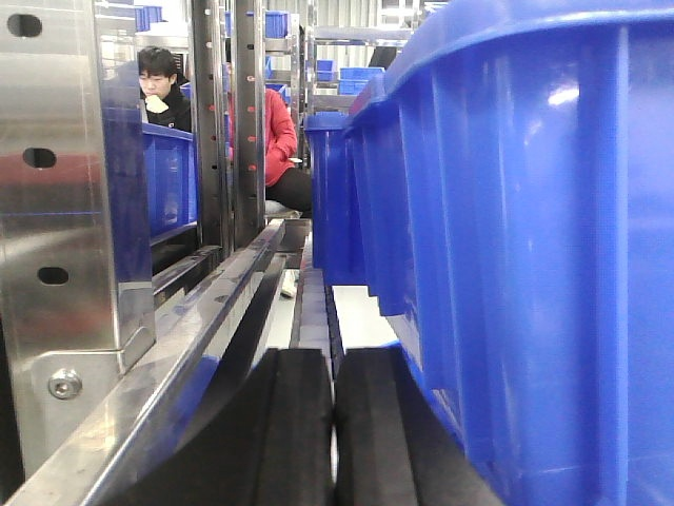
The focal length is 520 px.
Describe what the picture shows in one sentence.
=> Blue plastic bins sit on metal racks with perforated uprights, with two people in the background and dark gripper fingers at the bottom.
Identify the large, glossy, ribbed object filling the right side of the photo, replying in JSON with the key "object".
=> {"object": "blue plastic bin"}
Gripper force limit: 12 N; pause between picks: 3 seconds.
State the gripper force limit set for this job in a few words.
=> 12 N
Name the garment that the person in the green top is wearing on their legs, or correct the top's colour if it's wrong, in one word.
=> Red
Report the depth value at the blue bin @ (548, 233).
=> around 152 mm
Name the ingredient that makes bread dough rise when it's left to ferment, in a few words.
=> Yeast
